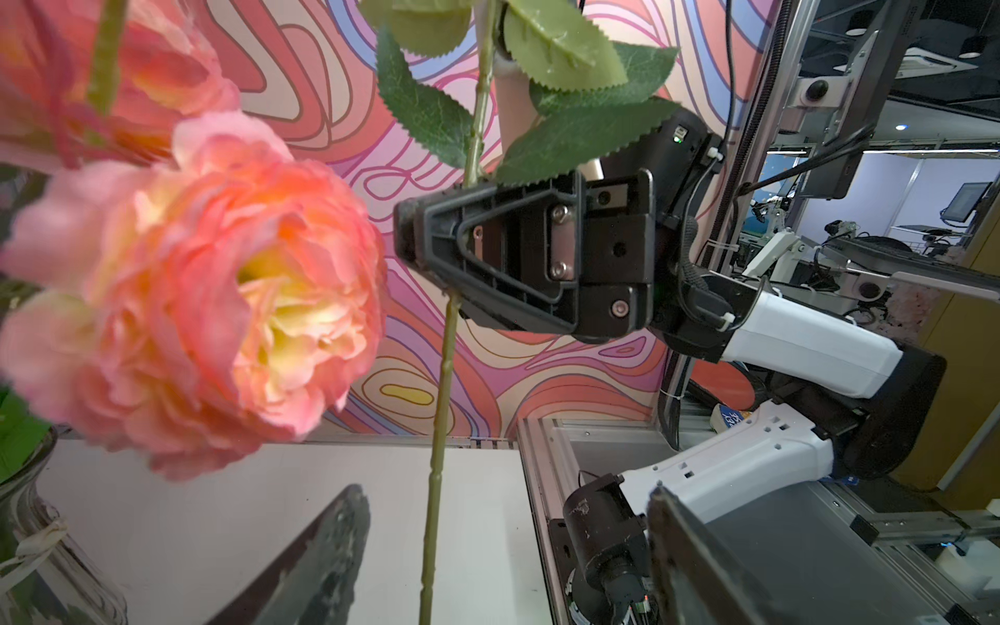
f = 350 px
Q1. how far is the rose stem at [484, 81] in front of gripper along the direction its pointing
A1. About 94 mm, forward only.

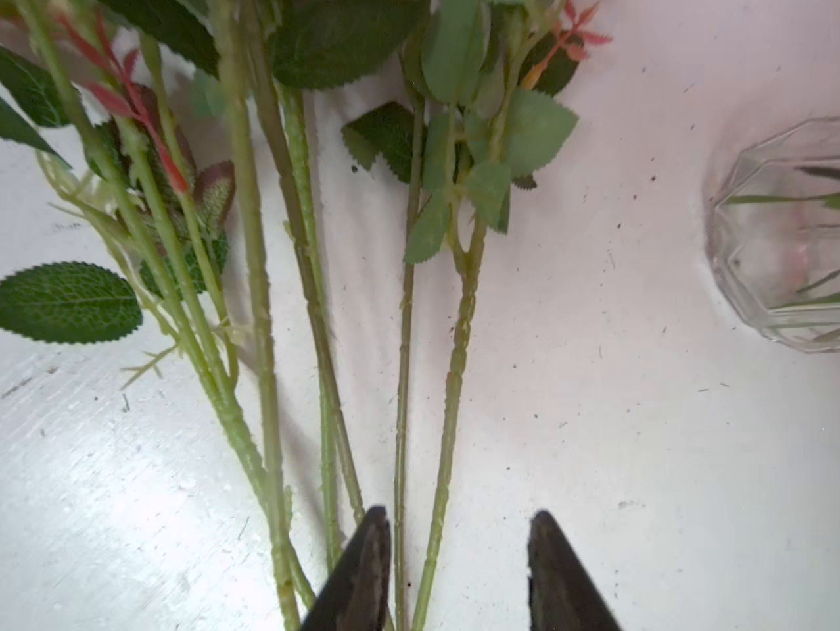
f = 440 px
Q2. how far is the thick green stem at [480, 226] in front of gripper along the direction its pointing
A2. About 82 mm, forward only.

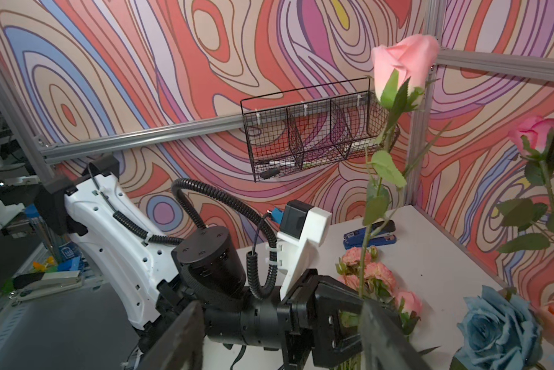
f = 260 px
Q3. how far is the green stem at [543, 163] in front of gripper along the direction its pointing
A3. About 259 mm, forward only.

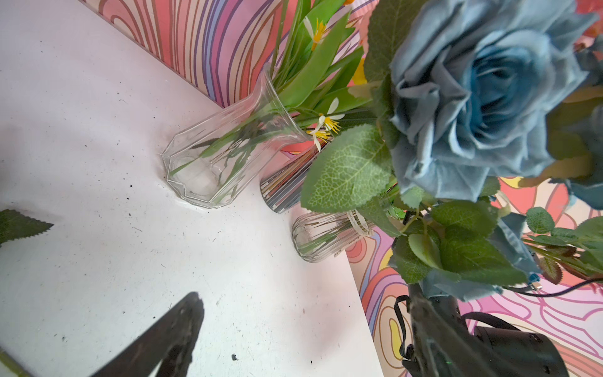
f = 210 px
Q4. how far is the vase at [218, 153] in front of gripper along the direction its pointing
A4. About 182 mm, forward only.

